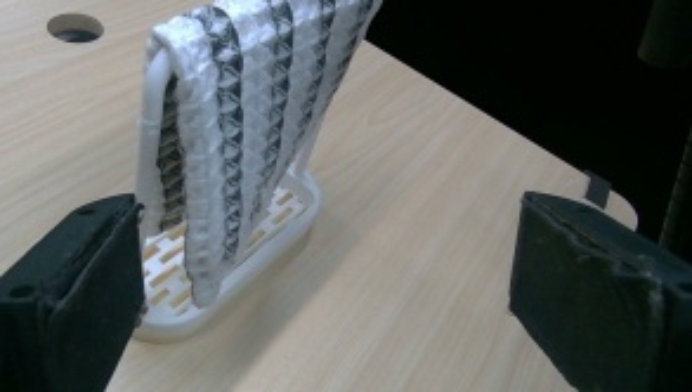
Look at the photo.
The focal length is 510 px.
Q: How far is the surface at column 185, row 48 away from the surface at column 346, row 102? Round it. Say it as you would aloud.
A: Thirty-five centimetres.
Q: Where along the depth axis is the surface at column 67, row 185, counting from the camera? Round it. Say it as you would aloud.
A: Thirty-three centimetres.
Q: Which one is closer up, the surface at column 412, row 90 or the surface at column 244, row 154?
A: The surface at column 244, row 154.
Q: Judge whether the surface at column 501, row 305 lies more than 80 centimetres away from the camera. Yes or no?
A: No.
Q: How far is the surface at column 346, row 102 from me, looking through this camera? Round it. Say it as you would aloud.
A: Fifty centimetres.
